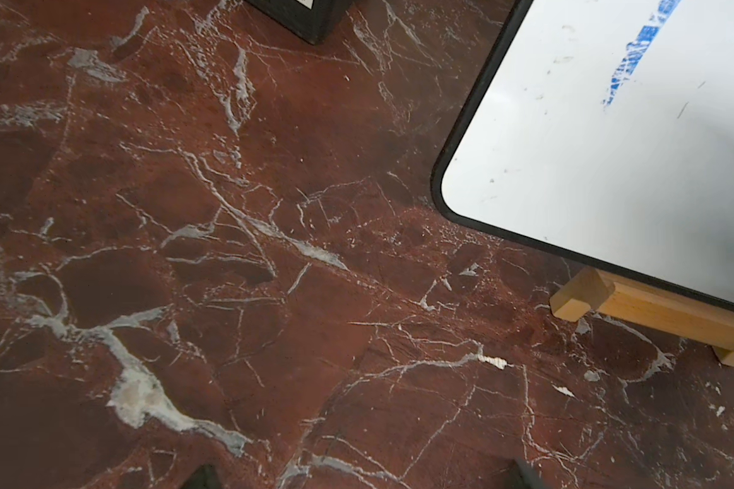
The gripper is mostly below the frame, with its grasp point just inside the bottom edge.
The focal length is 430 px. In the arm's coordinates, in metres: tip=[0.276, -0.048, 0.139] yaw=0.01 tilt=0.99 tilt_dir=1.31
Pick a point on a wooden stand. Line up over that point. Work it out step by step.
Wooden stand: pixel (608, 294)
Spot straight below the gripper: (261, 472)
Offset right in the picture ≈ 0.178 m
Offset up in the picture ≈ 0.084 m
Picture right, in the arm's axes = (cos(yaw), sin(yaw)) = (cos(0.01), sin(0.01)) = (1.000, 0.010)
Picture up, in the arm's axes = (-sin(yaw), cos(yaw)) = (-0.010, 1.000)
Move = offset right × picture right + offset up × picture up = 0.178 × (1.000, 0.010) + 0.084 × (-0.010, 1.000) = (0.177, 0.086) m
New position = tip + move = (0.276, -0.048) + (0.177, 0.086) = (0.453, 0.038) m
Distance to move = √(0.177² + 0.086²) = 0.197 m
Lined up before moving (within 0.02 m)? 0.197 ≥ 0.02, so no
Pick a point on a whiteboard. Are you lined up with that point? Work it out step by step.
Whiteboard: pixel (713, 123)
Spot straight below the gripper: (261, 472)
Offset right in the picture ≈ 0.178 m
Offset up in the picture ≈ 0.141 m
Picture right, in the arm's axes = (cos(yaw), sin(yaw)) = (cos(0.01), sin(0.01)) = (1.000, 0.010)
Picture up, in the arm's axes = (-sin(yaw), cos(yaw)) = (-0.010, 1.000)
Move = offset right × picture right + offset up × picture up = 0.178 × (1.000, 0.010) + 0.141 × (-0.010, 1.000) = (0.177, 0.143) m
New position = tip + move = (0.276, -0.048) + (0.177, 0.143) = (0.453, 0.095) m
Distance to move = √(0.177² + 0.143²) = 0.228 m
Lined up (within 0.02 m)? 0.228 ≥ 0.02, so no
